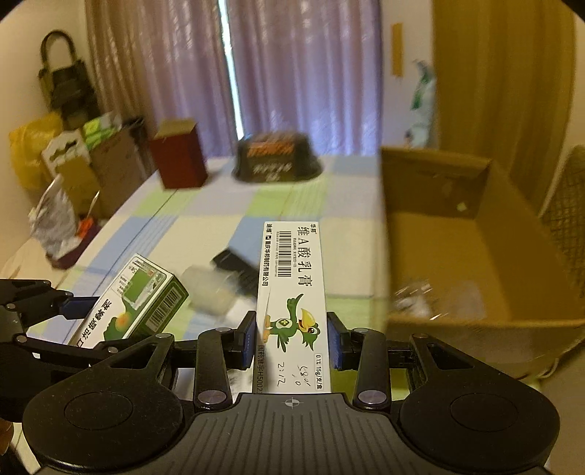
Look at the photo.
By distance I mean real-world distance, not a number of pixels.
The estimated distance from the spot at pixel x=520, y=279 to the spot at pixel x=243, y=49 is 1553 millimetres.
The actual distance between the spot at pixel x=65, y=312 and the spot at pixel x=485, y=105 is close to 875 millimetres.
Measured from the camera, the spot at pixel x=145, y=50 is 1117 millimetres away.
